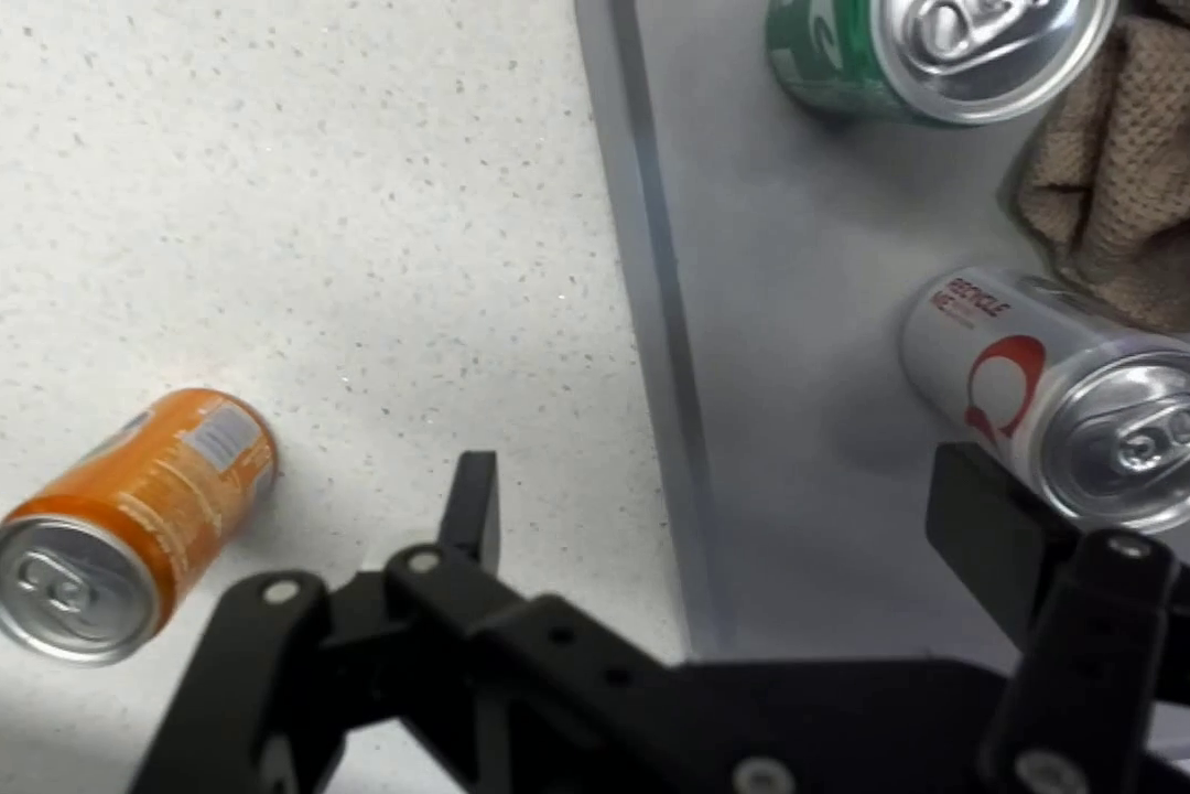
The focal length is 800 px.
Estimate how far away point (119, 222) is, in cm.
30.6
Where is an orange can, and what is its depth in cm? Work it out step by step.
Position in the image: (172, 486)
Opposite edges: (80, 459), (185, 595)
Span in the image = √((185 − 80)² + (595 − 459)²) = 172 px
Real span ≈ 5.6 cm
Depth = focal length × real span ÷ span in the image = 800 × 5.6 ÷ 172 = 26.0 cm
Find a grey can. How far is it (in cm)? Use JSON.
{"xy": [997, 353], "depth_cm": 24.2}
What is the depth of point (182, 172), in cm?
29.9
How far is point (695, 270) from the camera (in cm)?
30.6
